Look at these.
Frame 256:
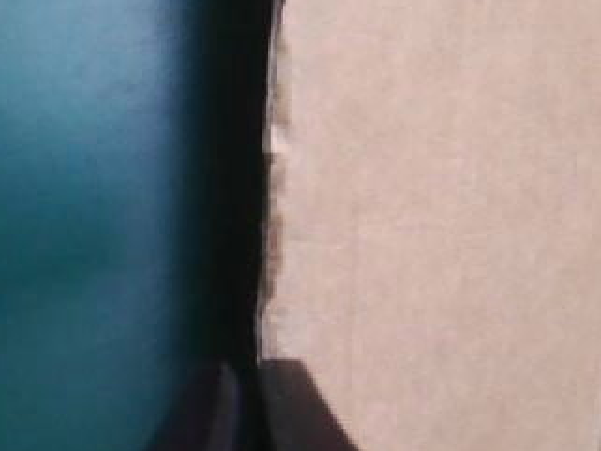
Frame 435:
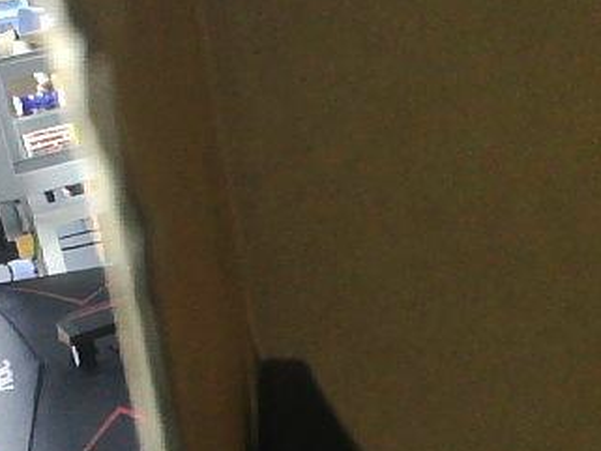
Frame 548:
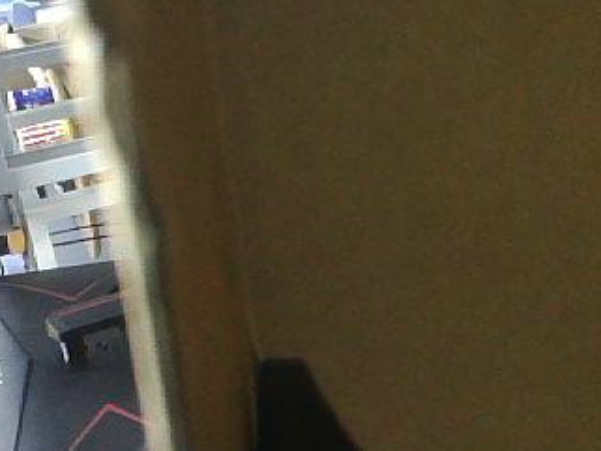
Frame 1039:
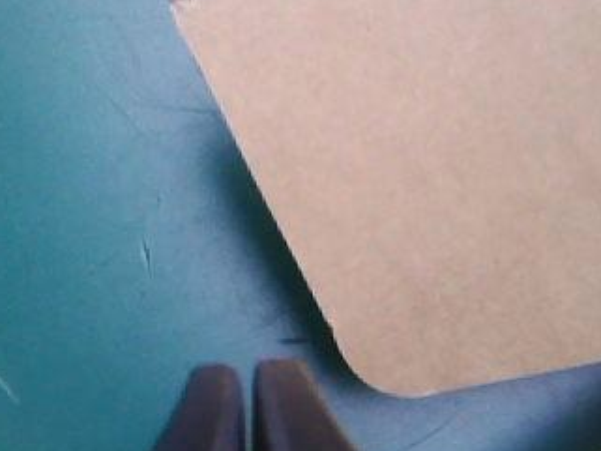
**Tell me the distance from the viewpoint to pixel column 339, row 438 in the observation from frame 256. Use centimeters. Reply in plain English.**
About 9.7 centimetres.

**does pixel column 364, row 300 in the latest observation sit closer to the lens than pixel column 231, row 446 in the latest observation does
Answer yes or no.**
No.

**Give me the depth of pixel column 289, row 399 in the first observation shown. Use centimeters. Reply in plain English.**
It's about 10.4 centimetres away.

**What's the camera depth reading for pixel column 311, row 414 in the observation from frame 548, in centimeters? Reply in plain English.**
Depth: 10.1 centimetres.

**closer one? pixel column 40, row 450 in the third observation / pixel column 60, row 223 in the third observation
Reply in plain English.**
Pixel column 40, row 450 in the third observation is closer to the camera.

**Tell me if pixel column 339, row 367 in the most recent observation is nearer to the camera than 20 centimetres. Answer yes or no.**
No.

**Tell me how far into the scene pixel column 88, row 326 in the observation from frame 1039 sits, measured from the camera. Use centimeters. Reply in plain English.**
About 26.9 centimetres.

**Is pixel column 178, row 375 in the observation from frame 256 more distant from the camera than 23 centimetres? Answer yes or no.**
No.

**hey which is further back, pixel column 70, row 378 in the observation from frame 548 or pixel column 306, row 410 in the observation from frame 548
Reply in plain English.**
That would be pixel column 70, row 378 in the observation from frame 548.

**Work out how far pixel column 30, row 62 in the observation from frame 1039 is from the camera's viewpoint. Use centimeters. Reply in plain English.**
The camera is 28.1 centimetres from pixel column 30, row 62 in the observation from frame 1039.

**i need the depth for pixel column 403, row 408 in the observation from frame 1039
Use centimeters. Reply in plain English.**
Roughly 27.1 centimetres.

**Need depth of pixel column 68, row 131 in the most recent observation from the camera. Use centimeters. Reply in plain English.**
Roughly 27.8 centimetres.

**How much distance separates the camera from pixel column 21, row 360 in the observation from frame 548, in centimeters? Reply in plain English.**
169.6 centimetres.

